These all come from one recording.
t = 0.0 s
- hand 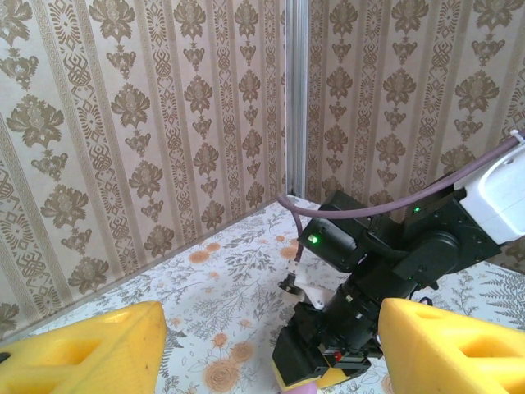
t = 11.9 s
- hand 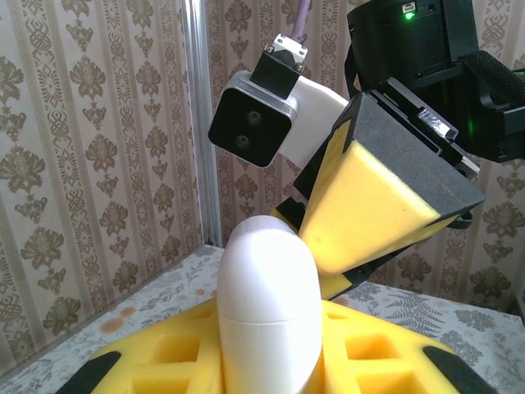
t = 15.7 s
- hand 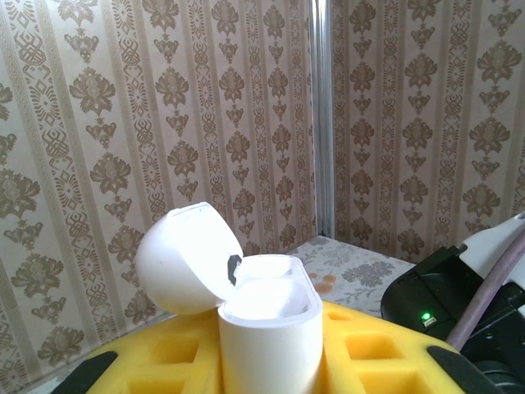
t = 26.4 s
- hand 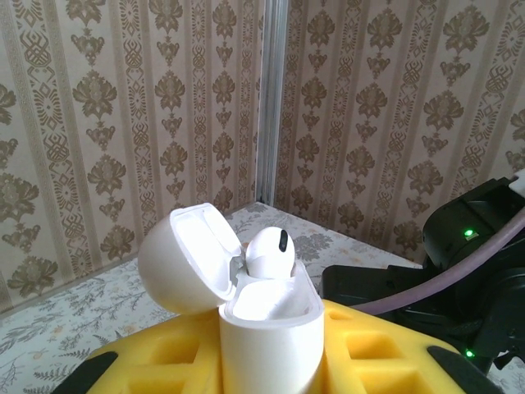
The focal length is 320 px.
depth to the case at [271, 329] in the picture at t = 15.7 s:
6 centimetres.
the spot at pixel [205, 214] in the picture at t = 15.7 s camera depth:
9 centimetres.
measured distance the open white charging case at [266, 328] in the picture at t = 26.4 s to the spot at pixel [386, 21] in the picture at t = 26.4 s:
70 centimetres.
